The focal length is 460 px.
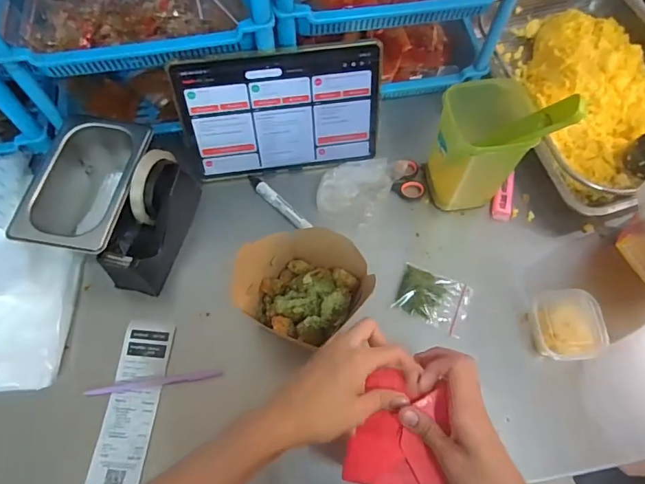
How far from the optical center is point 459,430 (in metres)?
0.370

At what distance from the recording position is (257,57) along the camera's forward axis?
0.537m

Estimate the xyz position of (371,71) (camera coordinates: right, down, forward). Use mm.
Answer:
(61, -211, 563)

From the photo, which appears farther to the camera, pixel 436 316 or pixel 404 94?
pixel 404 94

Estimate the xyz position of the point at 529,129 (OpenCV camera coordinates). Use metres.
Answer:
(0.224, -0.121, 0.490)

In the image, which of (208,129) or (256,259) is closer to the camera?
(256,259)

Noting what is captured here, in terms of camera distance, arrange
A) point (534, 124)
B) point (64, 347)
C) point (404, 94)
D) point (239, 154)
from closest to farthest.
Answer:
1. point (534, 124)
2. point (64, 347)
3. point (239, 154)
4. point (404, 94)

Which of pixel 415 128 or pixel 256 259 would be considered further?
pixel 415 128

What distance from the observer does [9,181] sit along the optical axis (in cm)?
58.7

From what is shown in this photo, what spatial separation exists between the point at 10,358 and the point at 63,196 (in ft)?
0.648

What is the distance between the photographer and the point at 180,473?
1.050ft

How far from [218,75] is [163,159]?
0.394ft

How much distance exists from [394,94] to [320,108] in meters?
0.160

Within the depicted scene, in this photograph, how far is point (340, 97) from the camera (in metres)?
0.583

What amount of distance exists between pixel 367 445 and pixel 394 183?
0.343m

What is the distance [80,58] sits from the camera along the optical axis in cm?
52.1

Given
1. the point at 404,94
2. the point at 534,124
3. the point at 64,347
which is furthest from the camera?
the point at 404,94

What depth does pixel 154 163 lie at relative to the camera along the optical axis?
54.1 cm

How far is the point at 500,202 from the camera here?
0.616m

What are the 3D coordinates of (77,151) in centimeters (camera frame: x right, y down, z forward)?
(-30.9, -11.4, 57.9)

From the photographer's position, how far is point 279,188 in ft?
2.174

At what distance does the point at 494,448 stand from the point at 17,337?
1.704ft

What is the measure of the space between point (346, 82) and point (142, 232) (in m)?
0.309
